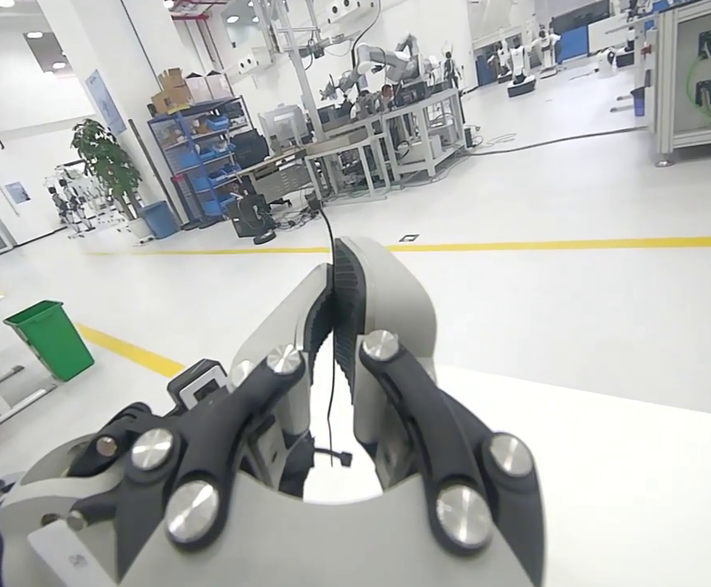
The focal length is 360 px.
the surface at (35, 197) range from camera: 18 ft
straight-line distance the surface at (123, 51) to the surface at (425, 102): 12 ft
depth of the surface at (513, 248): 7 ft
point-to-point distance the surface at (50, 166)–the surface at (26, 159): 1 ft
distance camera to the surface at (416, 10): 17 ft
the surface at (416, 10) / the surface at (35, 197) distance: 23 ft
